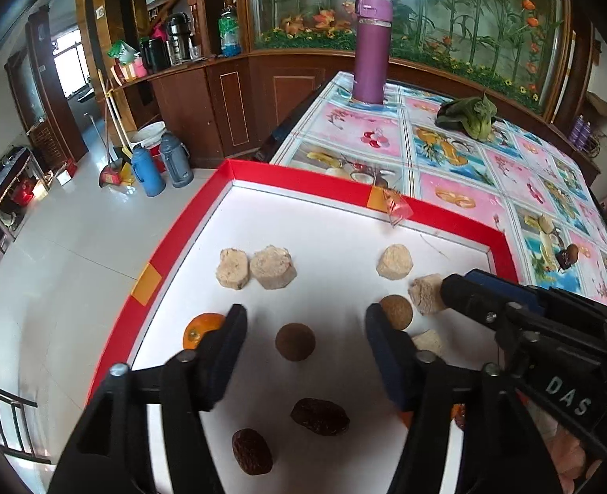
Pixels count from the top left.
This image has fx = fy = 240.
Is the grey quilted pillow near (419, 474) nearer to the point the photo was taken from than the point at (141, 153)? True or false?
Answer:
I can't spot any grey quilted pillow.
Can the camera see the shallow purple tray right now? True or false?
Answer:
False
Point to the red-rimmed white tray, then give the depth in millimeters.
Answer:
(347, 185), 185 millimetres
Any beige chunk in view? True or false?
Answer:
True
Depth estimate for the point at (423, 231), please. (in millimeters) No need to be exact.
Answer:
192 millimetres
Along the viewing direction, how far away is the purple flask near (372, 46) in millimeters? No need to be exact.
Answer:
299 millimetres
